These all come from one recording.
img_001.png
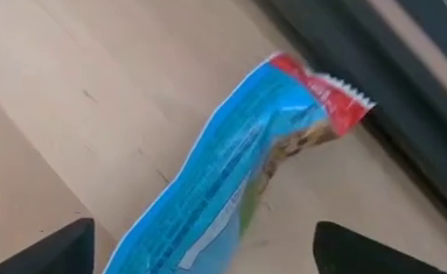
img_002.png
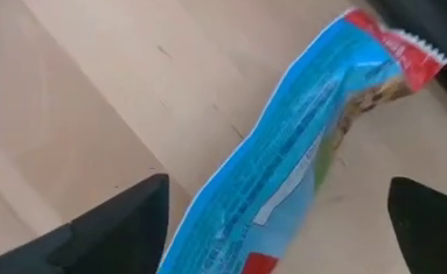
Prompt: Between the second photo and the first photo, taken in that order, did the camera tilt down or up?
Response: Up.

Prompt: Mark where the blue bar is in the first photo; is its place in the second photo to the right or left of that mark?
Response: Right.

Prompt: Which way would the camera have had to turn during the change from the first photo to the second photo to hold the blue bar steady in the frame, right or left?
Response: Right.

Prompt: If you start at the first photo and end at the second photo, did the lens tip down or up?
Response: Down.

